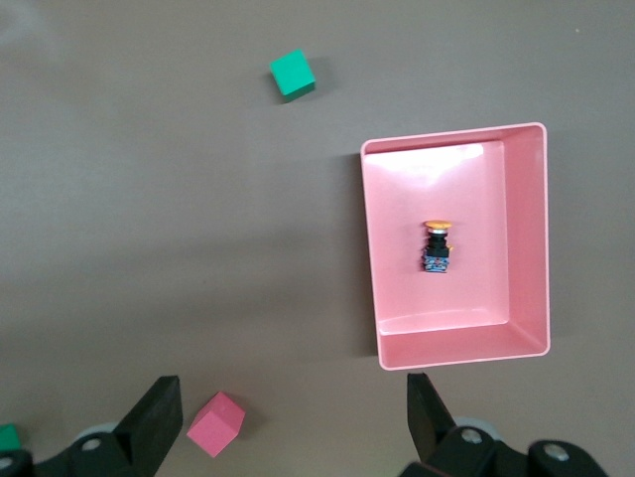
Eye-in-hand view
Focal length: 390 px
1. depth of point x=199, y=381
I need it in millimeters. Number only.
661
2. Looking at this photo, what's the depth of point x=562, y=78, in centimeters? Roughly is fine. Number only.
58
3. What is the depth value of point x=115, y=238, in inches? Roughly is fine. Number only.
25
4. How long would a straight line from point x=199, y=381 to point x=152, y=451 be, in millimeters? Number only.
585
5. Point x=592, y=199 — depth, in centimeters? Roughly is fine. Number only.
60
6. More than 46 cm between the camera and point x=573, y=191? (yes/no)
yes
